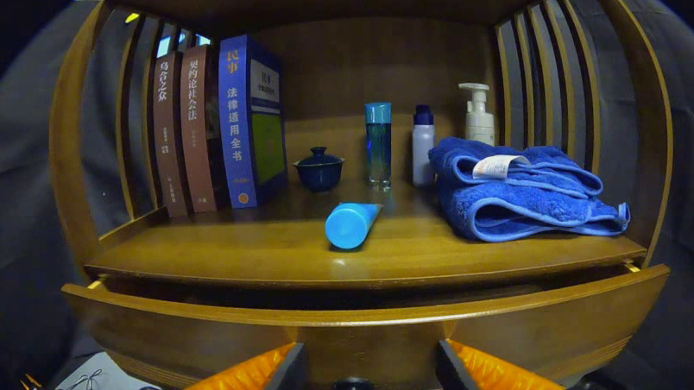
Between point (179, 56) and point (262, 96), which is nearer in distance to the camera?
point (179, 56)

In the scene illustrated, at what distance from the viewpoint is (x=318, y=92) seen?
0.469 m

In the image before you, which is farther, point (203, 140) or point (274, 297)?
point (203, 140)

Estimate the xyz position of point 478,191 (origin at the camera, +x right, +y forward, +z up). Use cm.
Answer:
(9.9, 19.8, 0.5)

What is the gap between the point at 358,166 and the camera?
0.498 metres

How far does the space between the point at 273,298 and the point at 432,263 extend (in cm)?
11.0

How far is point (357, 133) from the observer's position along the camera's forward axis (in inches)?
19.02

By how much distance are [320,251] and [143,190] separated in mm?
264

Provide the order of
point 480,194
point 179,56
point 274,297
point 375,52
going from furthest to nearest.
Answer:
point 375,52, point 179,56, point 480,194, point 274,297

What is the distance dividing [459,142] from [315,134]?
27.6cm

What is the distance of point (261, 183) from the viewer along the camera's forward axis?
1.234 feet

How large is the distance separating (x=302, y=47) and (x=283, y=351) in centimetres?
52.3

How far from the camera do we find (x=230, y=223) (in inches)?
11.35

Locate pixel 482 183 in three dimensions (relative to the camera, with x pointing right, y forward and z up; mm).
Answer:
(109, 211, 14)

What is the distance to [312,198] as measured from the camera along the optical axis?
0.373 metres

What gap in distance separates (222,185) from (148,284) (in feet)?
0.667

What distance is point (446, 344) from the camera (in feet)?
0.356

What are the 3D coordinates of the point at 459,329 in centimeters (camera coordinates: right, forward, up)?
(5.3, 11.2, -7.2)

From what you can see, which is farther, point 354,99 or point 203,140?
point 354,99

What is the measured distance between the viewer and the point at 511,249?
0.183m

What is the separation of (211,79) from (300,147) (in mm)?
224

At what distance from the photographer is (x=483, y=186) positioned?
7.98 inches

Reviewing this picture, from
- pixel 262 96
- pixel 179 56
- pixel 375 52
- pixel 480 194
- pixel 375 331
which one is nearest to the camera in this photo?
pixel 375 331
